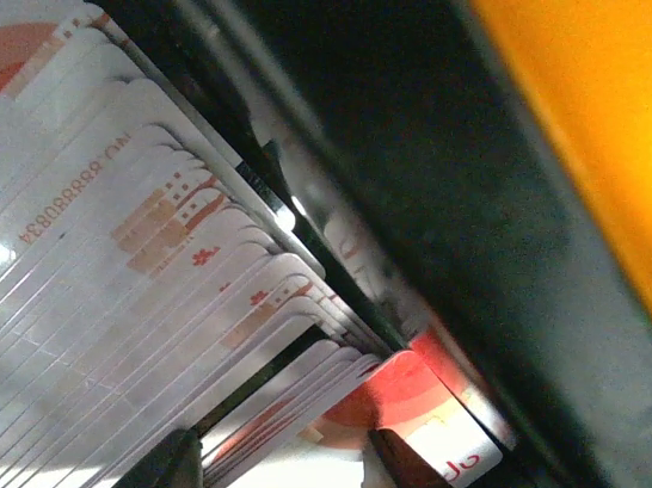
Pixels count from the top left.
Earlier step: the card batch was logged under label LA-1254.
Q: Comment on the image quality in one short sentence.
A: The image is somewhat grainy and soft, with bright glare on some of the cards.
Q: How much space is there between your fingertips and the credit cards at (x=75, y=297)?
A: ~51 millimetres
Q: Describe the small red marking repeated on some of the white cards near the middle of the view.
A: It is a small red flower-like symbol.
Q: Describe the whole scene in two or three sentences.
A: Many mostly white plastic cards with rounded corners are stacked in an overlapping, fanned-out row beside a dark, glossy surface. Dark gripper tips reach in from the bottom edge near a card with red and orange shapes. A bright yellow-orange area fills the upper right corner.
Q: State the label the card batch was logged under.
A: LA-1254
